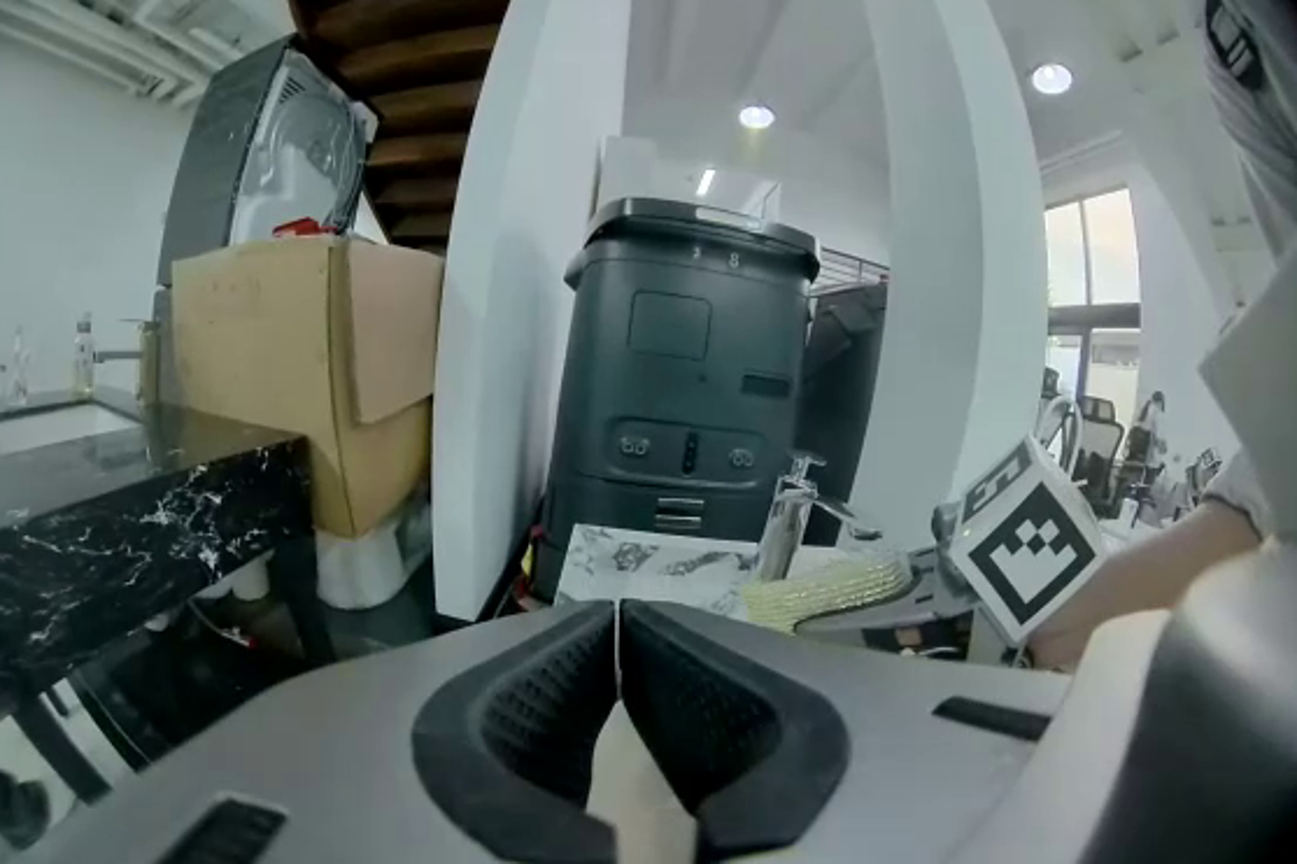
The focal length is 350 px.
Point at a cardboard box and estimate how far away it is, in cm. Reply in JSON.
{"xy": [303, 364], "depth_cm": 40.5}
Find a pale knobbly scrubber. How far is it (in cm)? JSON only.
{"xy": [825, 590], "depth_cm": 21.6}
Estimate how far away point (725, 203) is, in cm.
418.7
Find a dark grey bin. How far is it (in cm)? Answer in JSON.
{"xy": [676, 399], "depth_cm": 71.6}
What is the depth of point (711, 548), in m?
0.406
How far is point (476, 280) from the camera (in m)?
0.600
